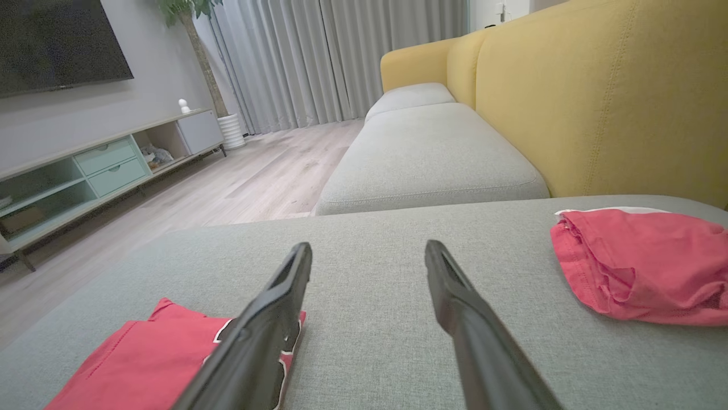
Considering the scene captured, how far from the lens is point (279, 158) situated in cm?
253.0

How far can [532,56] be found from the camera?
27.90 inches

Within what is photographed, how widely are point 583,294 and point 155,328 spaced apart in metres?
0.431

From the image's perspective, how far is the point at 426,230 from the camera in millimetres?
414

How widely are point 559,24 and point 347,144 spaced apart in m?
2.023

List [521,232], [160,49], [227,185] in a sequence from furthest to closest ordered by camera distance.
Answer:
[160,49] > [227,185] > [521,232]

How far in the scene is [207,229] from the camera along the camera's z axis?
23.63 inches

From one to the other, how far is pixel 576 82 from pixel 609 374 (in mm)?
541

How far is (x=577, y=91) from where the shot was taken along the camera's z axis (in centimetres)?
51.9

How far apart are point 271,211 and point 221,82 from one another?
2.896 m

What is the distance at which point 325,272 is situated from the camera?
36.5cm

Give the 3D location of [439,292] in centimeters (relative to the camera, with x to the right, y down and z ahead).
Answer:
(2.4, 2.1, 8.9)

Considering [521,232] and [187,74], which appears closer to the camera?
[521,232]

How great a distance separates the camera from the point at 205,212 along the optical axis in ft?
5.547

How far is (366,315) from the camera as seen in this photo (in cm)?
29.4

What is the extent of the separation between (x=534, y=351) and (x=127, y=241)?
1.974 meters

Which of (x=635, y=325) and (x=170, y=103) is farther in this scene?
(x=170, y=103)

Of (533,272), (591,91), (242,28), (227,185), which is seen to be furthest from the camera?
(242,28)

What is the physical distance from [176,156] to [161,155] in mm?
154

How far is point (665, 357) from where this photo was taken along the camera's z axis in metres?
0.209

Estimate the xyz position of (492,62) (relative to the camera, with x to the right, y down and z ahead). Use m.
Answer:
(0.510, -0.660, 1.103)

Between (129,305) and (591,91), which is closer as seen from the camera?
(129,305)

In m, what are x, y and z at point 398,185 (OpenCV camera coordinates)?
(0.081, -0.101, 0.668)
